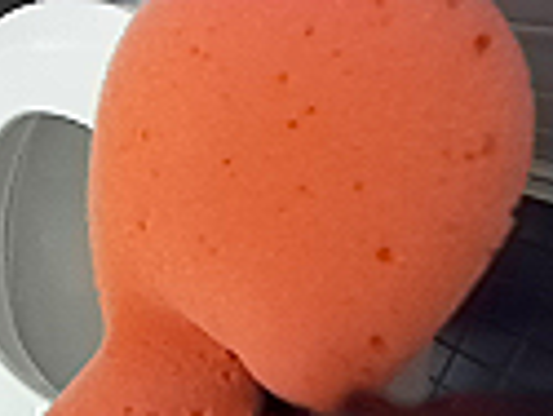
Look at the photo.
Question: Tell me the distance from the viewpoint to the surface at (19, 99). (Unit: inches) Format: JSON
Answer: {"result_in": 11.9}

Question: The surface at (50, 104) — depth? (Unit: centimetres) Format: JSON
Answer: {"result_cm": 28.2}

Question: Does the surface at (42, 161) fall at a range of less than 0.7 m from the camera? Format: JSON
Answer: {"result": true}

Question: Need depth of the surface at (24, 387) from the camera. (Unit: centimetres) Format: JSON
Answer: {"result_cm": 27.8}

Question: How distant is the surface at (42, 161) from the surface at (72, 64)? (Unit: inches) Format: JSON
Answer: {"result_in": 7.3}

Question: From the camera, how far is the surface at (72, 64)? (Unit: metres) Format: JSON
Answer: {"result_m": 0.269}

